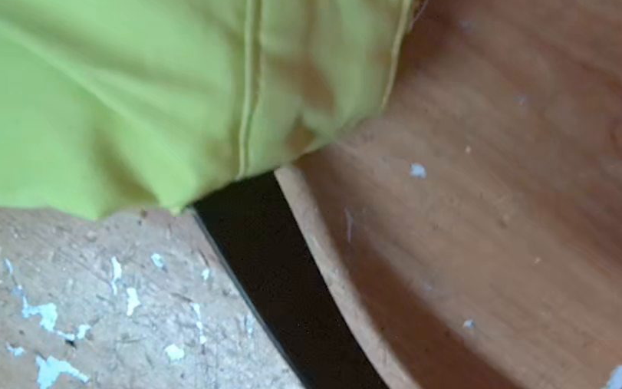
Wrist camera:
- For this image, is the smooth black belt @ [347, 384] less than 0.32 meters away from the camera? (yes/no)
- Yes.
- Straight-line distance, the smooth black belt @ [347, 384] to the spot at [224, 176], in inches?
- 2.9 inches.
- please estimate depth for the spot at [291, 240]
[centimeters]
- 16.1 centimeters.
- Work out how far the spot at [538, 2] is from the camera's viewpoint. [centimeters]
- 14.2 centimeters.
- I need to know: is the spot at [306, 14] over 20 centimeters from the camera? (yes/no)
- No.
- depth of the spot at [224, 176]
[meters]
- 0.119 meters.
